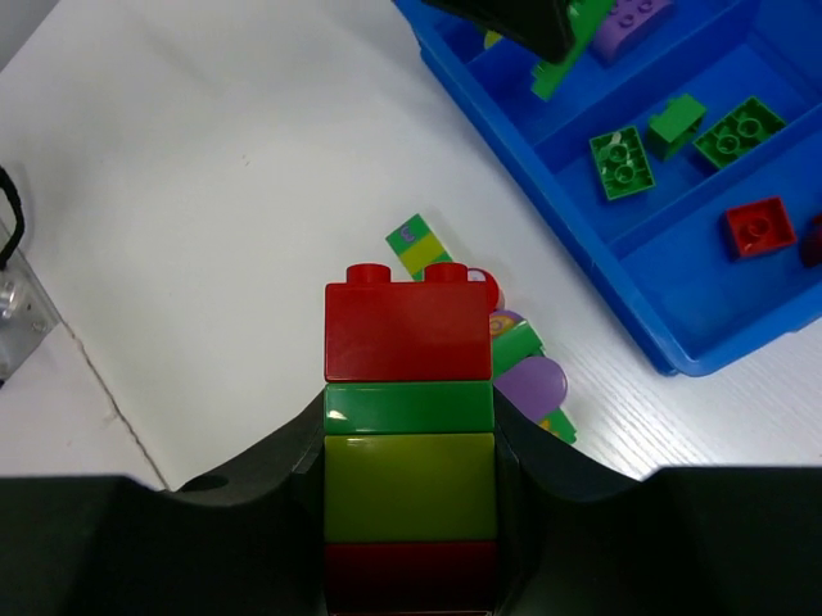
> With +z pointing forward from the camera, does the purple brick @ (632,19) have the greater z coordinate compared with the green brick @ (398,488)?
Yes
> If you cut the photo in half but wanted to keep the purple brick @ (632,19), which half would you keep, left or right?
Right
> If the camera's near clipping plane were pushed steadily outward, which of the green brick @ (398,488) or the purple brick @ (632,19) would get clipped first?
The green brick
> If a loop walks image rows from top to bottom, which of the red lego @ (389,330) or the green brick @ (398,488) does it hit last?
The green brick
> Which way should I push the green brick @ (398,488) to get it farther from the purple brick @ (632,19): left or right, from the camera's view?
Left
> Ranking the objects by how close they appear to the image's bottom edge, closest first, does the green brick @ (398,488) rank above the red lego @ (389,330)?
Yes
